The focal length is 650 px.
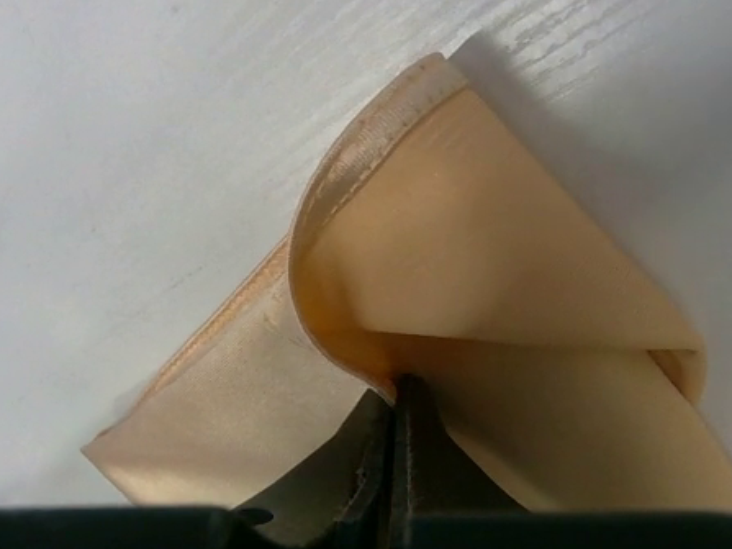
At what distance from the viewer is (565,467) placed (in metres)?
0.14

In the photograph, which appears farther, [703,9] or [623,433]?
[623,433]

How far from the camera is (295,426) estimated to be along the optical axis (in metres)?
0.17

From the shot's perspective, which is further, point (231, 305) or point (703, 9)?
point (231, 305)

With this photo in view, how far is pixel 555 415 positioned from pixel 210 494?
0.11 meters

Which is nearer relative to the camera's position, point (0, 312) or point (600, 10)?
point (600, 10)

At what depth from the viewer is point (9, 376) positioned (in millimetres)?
232

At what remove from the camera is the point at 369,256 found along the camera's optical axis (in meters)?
0.14

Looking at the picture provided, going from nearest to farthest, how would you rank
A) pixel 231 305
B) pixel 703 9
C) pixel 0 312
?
pixel 703 9, pixel 231 305, pixel 0 312

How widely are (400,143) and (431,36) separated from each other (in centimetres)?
2.0

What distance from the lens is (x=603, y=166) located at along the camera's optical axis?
0.365 ft

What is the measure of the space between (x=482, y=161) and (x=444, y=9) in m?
0.03

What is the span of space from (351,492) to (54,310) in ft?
0.50

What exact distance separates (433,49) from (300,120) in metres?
0.03

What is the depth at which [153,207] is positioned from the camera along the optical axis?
16.6 centimetres

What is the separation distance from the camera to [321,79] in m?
0.13

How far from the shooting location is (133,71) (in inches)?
5.92

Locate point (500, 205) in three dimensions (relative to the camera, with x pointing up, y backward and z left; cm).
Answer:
(1.3, -12.2, -2.6)

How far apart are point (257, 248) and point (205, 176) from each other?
0.79 inches

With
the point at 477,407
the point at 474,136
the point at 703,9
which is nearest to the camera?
the point at 703,9

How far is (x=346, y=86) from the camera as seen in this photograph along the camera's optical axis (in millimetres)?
128

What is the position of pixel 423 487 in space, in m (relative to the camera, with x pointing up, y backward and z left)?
(-0.028, -0.084, -0.008)

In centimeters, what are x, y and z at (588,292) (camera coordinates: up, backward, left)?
(-0.3, -12.1, -4.3)
